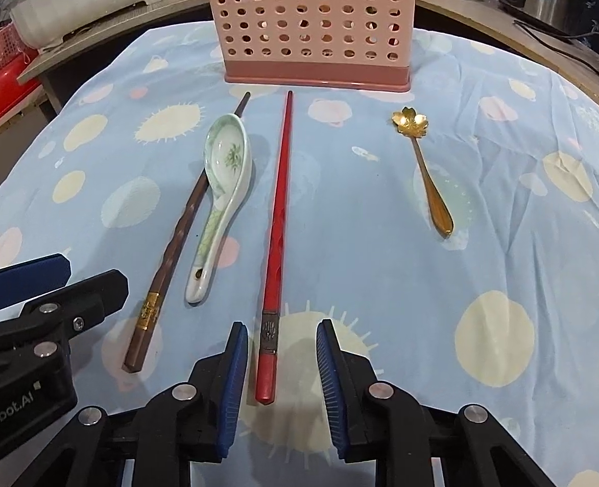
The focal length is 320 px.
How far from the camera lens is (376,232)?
16.6cm

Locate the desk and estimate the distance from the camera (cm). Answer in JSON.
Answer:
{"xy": [511, 197], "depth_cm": 17.2}

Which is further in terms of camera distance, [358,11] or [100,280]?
[358,11]

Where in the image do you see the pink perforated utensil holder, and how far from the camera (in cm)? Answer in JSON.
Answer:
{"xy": [307, 23], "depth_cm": 22.8}

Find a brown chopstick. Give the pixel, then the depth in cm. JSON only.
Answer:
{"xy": [180, 238], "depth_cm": 16.8}

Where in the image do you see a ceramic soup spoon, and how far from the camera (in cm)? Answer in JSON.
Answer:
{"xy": [223, 187], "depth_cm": 18.9}

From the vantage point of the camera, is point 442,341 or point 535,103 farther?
point 535,103

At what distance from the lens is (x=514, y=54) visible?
11.74 inches

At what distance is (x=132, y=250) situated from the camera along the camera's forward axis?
169 millimetres

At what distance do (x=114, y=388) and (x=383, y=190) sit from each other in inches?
7.11

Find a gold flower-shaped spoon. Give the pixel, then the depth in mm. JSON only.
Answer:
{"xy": [427, 177], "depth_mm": 188}

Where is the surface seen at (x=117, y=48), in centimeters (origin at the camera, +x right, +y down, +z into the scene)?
(-34.5, -38.4, 45.4)

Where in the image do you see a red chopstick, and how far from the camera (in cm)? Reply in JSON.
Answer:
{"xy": [277, 238], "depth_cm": 16.4}

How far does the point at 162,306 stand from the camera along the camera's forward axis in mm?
146

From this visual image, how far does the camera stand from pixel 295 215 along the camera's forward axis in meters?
0.17

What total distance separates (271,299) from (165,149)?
158 mm

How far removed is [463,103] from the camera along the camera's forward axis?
24.2 cm

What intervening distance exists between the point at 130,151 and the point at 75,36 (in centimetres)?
53.0

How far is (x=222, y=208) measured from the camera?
177mm

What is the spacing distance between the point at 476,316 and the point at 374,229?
0.07 metres

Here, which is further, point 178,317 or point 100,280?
point 178,317

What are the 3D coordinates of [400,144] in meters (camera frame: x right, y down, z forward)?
(0.071, -0.070, 0.209)

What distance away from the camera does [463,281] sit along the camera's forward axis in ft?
0.47
